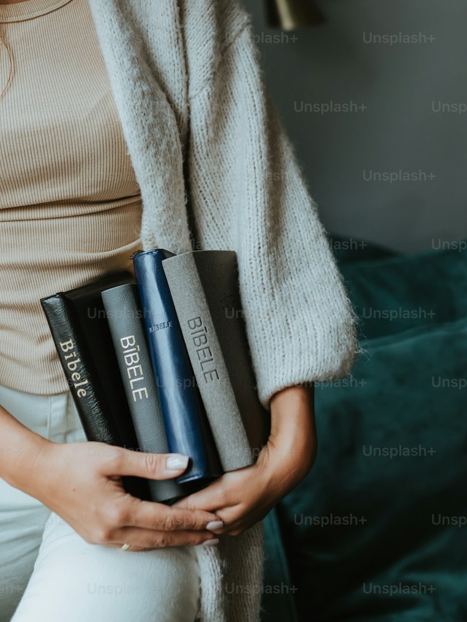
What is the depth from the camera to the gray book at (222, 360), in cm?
76.0
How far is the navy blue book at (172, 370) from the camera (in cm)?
75.5
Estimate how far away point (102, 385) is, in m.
0.77
